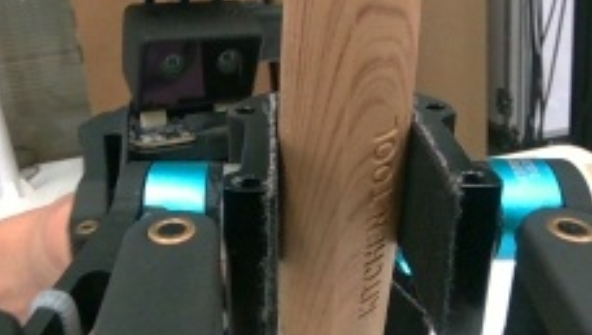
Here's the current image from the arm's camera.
1. Depth reading at point (315, 159) in centimeters? Number only.
9.2
2. hey which is further back, the wooden handle located at (349, 68) or point (590, 138)
point (590, 138)
3. how far is it the wooden handle located at (349, 68) to point (328, 185)
Use centimeters. Number only.
2.0
4. What distance separates point (401, 66) from the camera in centimeters? Number only.
8.7
5. Could you work out the distance between point (445, 193) and point (315, 159) in centimeters? Number only.
2.2
6. How much distance separates the camera from point (336, 74) in centimeters? Number only.
8.6
